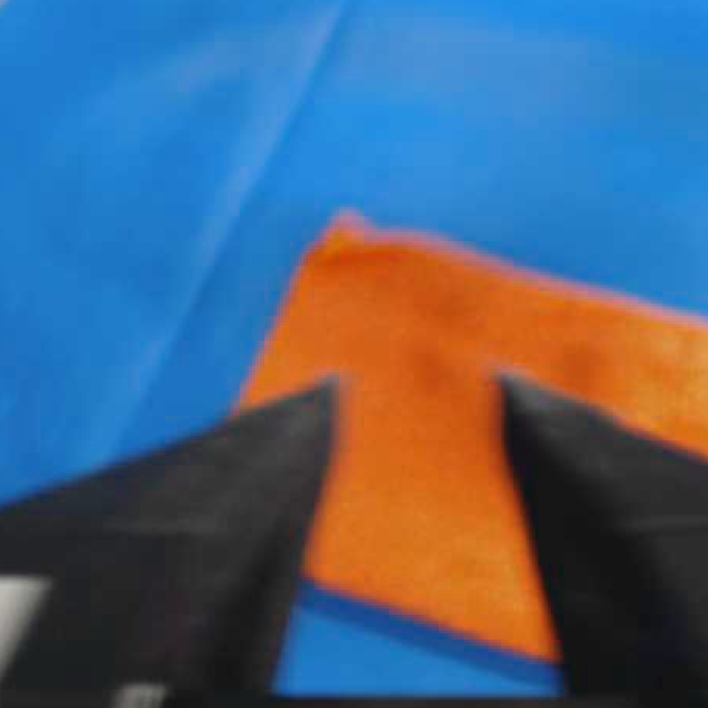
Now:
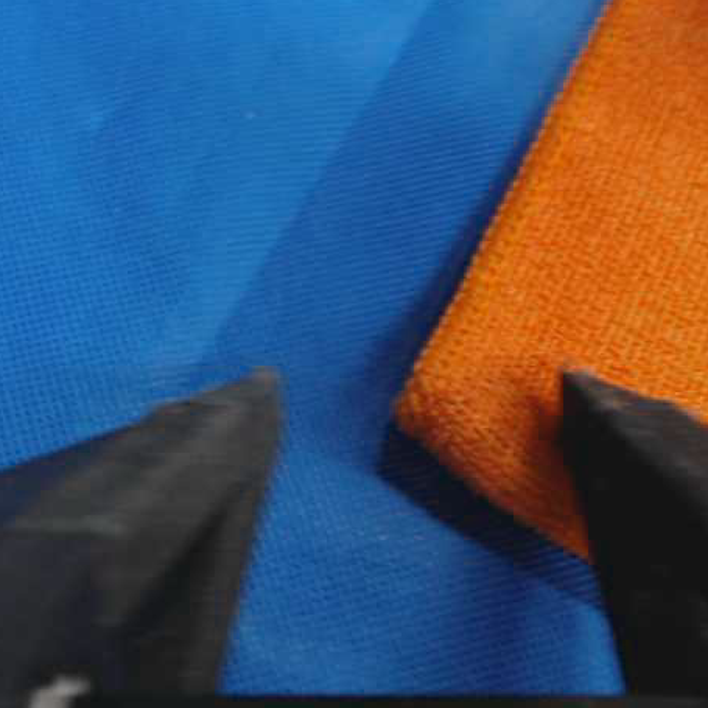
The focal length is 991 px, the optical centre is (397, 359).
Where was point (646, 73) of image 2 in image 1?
[308, 334]
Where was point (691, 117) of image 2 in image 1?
[334, 353]
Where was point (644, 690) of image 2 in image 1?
on the gripper
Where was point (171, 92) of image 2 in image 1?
[48, 388]
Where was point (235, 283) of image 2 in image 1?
hidden
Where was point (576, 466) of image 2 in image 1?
on the gripper
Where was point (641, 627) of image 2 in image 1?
on the gripper
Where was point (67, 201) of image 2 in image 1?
out of view
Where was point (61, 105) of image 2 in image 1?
out of view
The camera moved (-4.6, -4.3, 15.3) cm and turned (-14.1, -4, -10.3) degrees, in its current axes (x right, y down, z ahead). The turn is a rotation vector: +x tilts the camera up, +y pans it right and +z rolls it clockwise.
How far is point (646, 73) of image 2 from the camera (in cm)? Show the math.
Match in image 1: (308, 334)
Lens distortion: small
With the camera's turn undone = (308, 334) rotated by (14.1, 4, 10.3) degrees = (404, 75)
Parallax in x = 404 − 646 = -242 px
Pixels from centre = 404 − 397 = 7 px
Depth = (focal length × move right − pixels from centre × move ahead) / parallax = (991 × (-4.6) − 7 × 15.3) / (-242) = (-4558.6 − 107.1) / (-242) = -4665.7 / (-242) = 19.3 cm
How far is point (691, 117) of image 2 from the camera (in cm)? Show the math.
Match in image 1: (334, 353)
Lens distortion: small
With the camera's turn undone = (334, 353) rotated by (14.1, 4, 10.3) degrees = (427, 100)
Parallax in x = 427 − 691 = -264 px
Pixels from centre = 427 − 397 = 30 px
Depth = (focal length × move right − pixels from centre × move ahead) / parallax = (991 × (-4.6) − 30 × 15.3) / (-264) = (-4558.6 − 459) / (-264) = -5017.6 / (-264) = 19.0 cm
